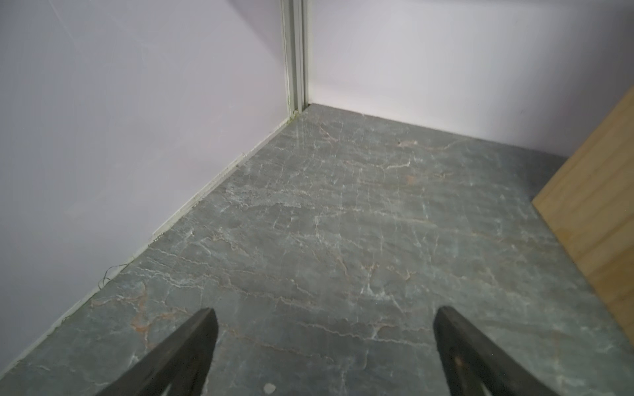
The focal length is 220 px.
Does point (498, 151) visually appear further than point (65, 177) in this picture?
Yes

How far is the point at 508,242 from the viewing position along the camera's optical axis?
0.230 metres

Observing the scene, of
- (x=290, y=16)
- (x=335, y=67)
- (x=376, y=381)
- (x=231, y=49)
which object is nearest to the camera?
(x=376, y=381)

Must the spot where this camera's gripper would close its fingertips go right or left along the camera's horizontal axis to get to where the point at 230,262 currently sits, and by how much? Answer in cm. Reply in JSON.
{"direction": "left", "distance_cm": 8.3}

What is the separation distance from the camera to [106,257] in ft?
0.736

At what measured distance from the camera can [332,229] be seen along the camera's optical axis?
0.238m

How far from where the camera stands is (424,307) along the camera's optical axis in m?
0.182

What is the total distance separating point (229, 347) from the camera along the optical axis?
0.161 metres

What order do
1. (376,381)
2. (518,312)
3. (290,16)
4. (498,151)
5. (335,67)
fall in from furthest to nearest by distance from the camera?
(335,67)
(290,16)
(498,151)
(518,312)
(376,381)

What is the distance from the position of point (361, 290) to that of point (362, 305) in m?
0.012

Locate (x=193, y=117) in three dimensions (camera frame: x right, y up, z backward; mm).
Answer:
(-160, 90, -277)

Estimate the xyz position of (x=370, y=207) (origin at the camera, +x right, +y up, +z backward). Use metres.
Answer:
(0.059, -0.013, -0.262)

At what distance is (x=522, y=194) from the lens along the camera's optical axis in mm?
281

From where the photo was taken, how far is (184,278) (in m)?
0.196

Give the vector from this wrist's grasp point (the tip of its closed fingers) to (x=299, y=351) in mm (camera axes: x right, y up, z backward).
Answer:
(-15, -54, -66)

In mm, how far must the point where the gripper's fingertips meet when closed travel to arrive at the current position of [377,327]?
100

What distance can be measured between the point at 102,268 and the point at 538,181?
0.525 meters

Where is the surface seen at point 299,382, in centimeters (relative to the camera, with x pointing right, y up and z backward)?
(-1.5, -11.6, -14.7)

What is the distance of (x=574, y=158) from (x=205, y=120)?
1.380 ft

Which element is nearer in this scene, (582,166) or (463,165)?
(582,166)

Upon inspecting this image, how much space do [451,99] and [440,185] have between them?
7.46 inches

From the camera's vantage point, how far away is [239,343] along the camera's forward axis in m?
0.162

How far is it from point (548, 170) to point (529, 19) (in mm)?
196

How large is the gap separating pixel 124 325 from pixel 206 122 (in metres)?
0.224

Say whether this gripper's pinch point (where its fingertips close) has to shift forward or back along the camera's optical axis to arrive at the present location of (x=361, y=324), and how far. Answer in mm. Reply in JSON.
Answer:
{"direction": "forward", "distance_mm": 79}

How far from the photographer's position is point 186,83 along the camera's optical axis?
0.842 feet

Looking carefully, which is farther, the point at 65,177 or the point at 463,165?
the point at 463,165
